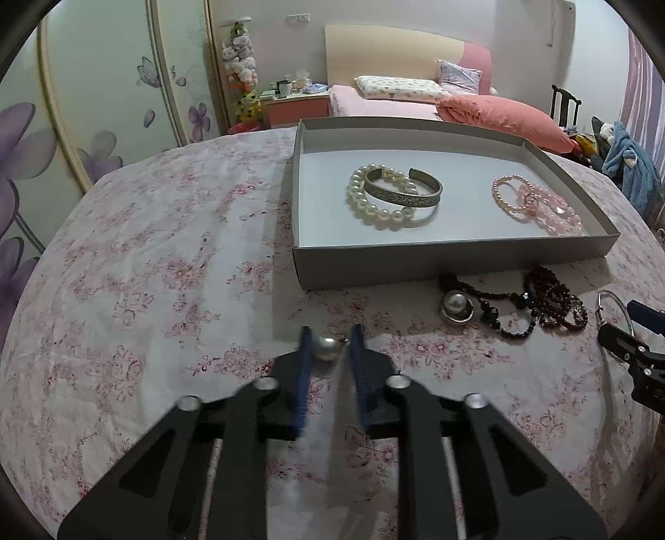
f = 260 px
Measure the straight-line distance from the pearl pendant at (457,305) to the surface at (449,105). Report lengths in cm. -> 146.9 centimeters
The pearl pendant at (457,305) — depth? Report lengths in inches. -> 5.0 inches
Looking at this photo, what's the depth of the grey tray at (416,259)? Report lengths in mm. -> 130 millimeters
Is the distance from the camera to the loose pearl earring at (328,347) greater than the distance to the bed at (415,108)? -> no
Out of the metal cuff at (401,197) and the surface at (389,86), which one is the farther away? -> the surface at (389,86)
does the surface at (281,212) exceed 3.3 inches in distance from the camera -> yes
